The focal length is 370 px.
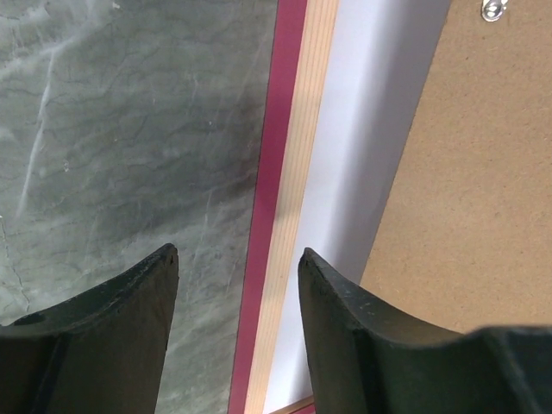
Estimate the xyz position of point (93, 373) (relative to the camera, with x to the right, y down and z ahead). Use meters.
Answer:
(-0.034, 0.031, 0.067)

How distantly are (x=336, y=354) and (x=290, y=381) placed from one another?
0.728ft

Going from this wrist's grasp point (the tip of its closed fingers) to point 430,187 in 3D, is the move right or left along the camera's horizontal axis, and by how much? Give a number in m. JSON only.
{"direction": "right", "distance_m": 0.082}

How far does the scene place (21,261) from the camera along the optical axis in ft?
0.453

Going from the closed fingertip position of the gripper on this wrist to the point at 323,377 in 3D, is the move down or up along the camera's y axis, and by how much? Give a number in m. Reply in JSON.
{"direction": "down", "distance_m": 0.024}

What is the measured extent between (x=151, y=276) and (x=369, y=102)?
144mm

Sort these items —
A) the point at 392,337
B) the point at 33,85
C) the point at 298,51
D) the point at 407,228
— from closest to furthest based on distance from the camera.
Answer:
1. the point at 392,337
2. the point at 33,85
3. the point at 298,51
4. the point at 407,228

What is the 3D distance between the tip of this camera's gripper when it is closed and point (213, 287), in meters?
0.057

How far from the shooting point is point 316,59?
146mm

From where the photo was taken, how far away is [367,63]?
18.4 centimetres

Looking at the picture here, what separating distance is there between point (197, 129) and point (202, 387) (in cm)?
16.5

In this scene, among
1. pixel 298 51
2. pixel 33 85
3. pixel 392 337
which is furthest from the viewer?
pixel 298 51

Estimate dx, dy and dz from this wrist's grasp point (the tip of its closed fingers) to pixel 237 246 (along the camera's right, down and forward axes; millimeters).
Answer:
(-5, 2, 44)

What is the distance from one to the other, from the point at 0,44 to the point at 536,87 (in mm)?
185

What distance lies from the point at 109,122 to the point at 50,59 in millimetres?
27

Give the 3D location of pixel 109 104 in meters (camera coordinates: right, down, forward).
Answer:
(-0.060, -0.037, 0.130)

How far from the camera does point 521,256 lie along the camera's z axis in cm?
17.6

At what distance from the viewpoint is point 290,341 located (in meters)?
0.253

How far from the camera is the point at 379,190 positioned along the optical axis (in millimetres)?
232

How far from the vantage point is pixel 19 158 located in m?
0.122

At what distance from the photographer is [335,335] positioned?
81mm

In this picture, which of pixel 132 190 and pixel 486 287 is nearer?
pixel 132 190

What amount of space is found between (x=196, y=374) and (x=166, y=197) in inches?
4.84

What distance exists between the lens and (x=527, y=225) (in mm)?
169

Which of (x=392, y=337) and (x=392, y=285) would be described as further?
(x=392, y=285)

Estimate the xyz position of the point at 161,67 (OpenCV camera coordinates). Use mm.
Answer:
(-42, -51, 135)

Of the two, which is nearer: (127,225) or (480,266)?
(127,225)
